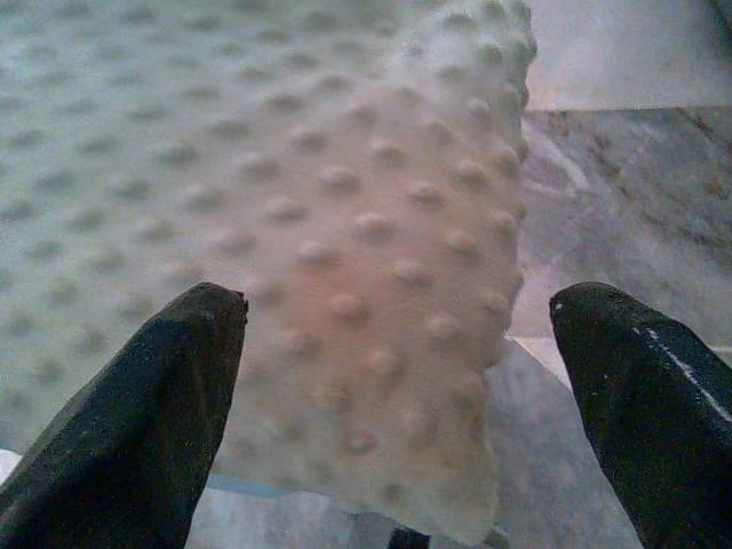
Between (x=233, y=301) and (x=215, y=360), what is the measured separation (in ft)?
0.04

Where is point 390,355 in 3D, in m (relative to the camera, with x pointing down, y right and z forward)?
(0.026, 0.006, 0.128)

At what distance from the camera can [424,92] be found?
0.533ft

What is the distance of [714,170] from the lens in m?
0.59

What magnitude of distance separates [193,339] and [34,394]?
3.53 inches

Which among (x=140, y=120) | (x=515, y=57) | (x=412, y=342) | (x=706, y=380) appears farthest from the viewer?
(x=515, y=57)

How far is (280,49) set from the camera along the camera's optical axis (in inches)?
6.75

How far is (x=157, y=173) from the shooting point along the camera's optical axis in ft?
0.48

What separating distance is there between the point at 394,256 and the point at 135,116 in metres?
0.10

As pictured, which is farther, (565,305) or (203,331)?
(565,305)

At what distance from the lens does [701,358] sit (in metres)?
0.07

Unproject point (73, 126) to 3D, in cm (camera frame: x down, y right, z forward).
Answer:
(-4.5, -9.8, 15.6)

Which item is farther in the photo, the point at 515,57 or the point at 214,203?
the point at 515,57

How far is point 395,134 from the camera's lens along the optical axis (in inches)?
6.10

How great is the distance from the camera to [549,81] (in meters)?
0.68

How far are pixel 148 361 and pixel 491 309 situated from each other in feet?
0.32

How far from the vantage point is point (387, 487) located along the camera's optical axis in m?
0.13

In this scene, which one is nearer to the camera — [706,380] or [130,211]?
[706,380]

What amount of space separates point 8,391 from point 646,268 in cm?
60.8

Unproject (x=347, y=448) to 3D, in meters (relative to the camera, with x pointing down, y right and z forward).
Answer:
(0.050, -0.006, 0.124)

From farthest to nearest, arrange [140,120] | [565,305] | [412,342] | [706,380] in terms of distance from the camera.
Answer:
[140,120] > [412,342] > [565,305] > [706,380]

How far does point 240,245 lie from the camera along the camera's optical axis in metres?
0.14

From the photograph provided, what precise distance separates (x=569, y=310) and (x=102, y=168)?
141 mm
